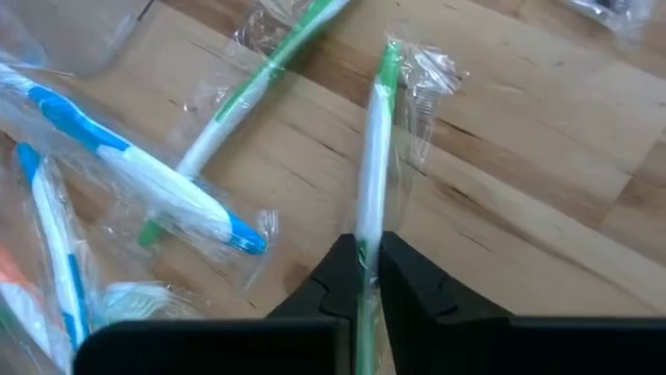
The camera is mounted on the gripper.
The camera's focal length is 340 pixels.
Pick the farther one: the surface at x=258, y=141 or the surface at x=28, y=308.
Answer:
The surface at x=28, y=308.
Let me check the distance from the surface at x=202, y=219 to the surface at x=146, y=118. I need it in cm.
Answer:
3.9 cm.
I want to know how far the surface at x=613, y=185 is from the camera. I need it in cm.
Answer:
8.3 cm.
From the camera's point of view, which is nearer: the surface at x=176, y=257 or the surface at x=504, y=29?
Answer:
The surface at x=504, y=29.
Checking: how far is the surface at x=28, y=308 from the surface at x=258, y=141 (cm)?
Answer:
11.0 cm.
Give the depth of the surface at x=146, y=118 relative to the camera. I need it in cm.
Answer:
10.9 cm.
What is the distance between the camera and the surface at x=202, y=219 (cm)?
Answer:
10.5 cm.
